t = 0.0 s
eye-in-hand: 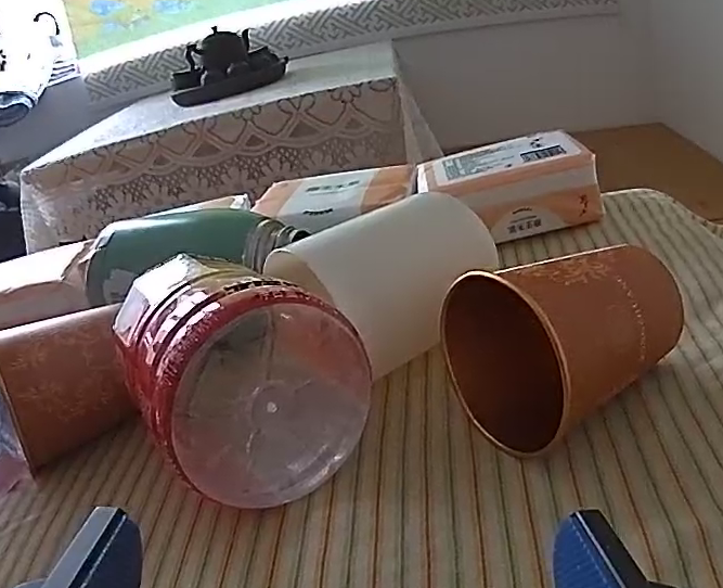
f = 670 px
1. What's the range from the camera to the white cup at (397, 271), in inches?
Somewhere near 11.5in.
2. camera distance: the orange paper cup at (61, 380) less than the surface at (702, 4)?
Yep.
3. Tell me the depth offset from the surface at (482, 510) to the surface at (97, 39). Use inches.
Estimated 56.5in.
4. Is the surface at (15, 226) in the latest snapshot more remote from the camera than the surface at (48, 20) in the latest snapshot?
Nope.
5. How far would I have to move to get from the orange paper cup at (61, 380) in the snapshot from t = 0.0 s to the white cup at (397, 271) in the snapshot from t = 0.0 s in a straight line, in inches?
Looks like 6.3in.
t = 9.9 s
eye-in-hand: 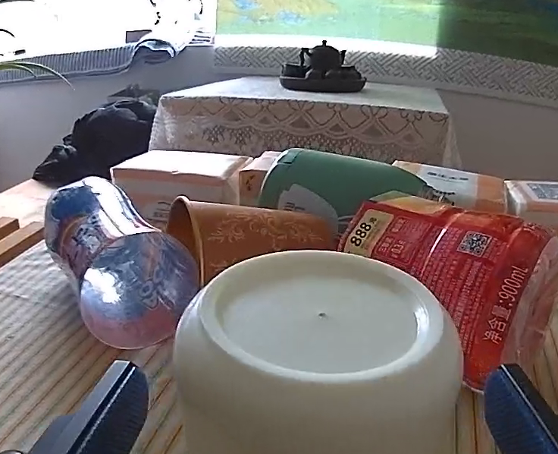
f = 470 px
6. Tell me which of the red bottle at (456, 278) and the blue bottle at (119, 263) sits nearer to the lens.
Going with the red bottle.
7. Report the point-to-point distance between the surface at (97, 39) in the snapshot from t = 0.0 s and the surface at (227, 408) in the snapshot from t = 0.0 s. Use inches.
It's about 69.5in.
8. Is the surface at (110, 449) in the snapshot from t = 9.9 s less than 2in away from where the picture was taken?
Nope.
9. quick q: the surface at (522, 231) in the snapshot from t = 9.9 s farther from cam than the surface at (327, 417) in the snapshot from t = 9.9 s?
Yep.
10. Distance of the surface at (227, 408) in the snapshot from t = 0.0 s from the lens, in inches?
Roughly 8.8in from the viewpoint.
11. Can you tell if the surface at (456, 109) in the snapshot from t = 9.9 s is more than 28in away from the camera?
Yep.
